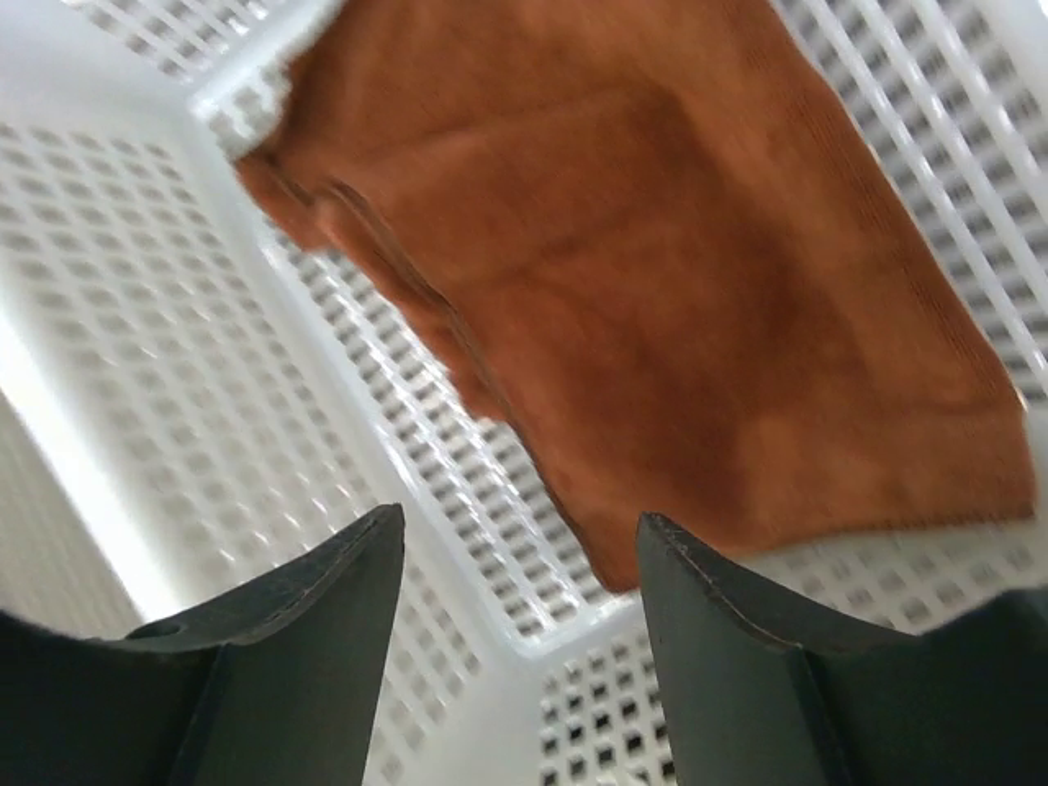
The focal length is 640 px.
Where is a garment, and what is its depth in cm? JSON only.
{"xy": [649, 246], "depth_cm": 22.1}
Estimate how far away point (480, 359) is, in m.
0.239
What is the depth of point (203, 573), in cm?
18.9
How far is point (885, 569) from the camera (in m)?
0.198
